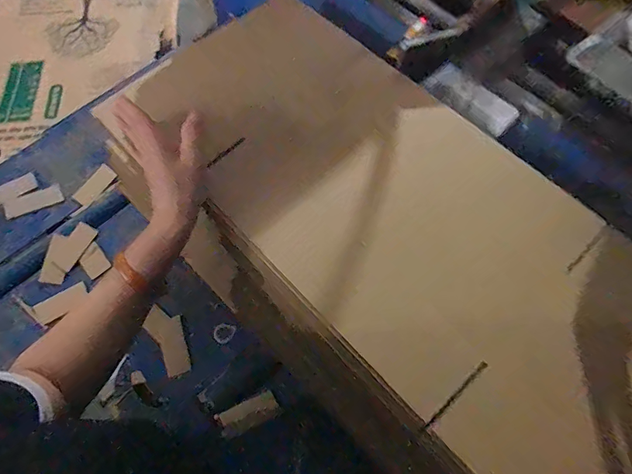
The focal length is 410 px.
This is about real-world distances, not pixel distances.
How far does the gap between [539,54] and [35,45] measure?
5.222 ft

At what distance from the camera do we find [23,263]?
584mm

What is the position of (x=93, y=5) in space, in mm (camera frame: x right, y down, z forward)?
(-792, -822, 1388)

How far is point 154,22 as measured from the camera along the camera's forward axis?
4.890 ft

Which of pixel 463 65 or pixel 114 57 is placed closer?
pixel 463 65

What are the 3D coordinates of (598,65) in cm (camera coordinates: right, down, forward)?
(28.9, -17.7, 46.3)

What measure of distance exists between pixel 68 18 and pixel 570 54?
158.5 cm

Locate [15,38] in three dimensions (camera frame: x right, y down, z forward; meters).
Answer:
(-1.060, -0.699, 1.345)

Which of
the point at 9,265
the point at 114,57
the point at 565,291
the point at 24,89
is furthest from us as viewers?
the point at 114,57

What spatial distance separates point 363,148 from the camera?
1.583 feet

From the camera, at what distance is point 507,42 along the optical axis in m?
0.482

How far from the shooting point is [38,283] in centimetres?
57.5

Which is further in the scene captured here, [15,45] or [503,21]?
[15,45]

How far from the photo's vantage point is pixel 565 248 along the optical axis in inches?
16.74

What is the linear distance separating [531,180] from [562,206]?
0.039 m

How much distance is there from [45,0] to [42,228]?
122.6 cm

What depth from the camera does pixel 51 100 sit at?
4.329ft

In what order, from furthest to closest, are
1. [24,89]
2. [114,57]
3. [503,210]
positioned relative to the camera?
1. [114,57]
2. [24,89]
3. [503,210]

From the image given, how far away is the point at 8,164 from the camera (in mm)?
631

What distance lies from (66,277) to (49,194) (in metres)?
0.147

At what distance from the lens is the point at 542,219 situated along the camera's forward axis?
17.46 inches

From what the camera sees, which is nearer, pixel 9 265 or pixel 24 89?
pixel 9 265
